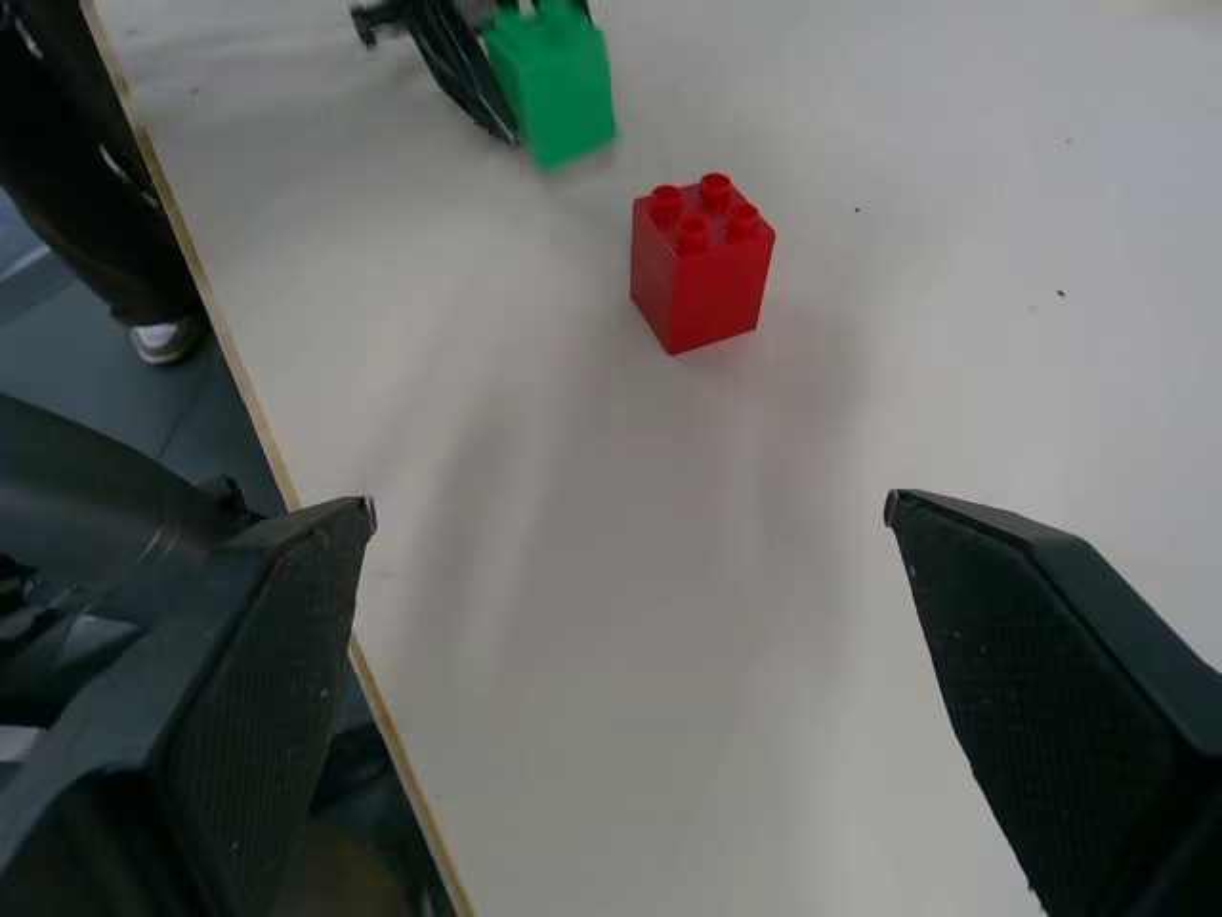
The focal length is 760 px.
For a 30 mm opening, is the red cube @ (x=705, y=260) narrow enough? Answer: no
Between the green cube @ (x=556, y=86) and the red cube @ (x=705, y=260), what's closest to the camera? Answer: the red cube
